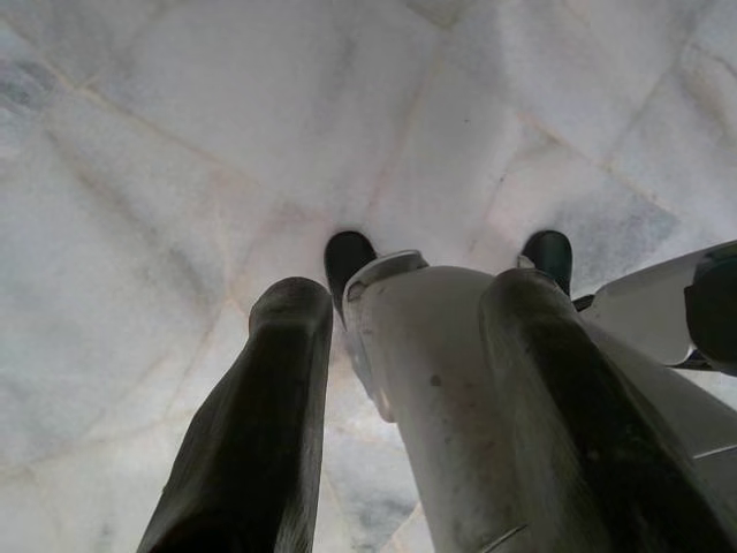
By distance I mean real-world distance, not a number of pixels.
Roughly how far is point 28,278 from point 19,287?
0.054ft

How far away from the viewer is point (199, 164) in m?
0.575

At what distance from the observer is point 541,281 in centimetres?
9.7

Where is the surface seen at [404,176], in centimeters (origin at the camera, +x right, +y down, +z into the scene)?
(4.3, -12.8, 59.8)

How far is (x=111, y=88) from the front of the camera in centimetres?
55.6

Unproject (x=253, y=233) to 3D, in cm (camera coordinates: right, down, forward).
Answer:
(-14.7, -5.6, 59.2)

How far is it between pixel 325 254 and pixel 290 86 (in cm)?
20.9

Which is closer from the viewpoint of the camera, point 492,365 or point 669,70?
point 492,365

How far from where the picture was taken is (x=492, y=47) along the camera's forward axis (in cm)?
58.8

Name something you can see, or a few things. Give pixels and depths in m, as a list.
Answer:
- marble floor (173, 151): 0.571 m

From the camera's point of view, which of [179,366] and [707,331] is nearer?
[707,331]

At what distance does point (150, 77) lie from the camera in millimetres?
558

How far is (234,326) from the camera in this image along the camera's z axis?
607 mm

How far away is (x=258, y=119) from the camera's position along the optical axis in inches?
22.58

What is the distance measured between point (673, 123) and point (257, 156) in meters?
0.551

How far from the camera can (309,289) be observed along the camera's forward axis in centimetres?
9.5

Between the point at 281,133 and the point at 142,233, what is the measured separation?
213mm
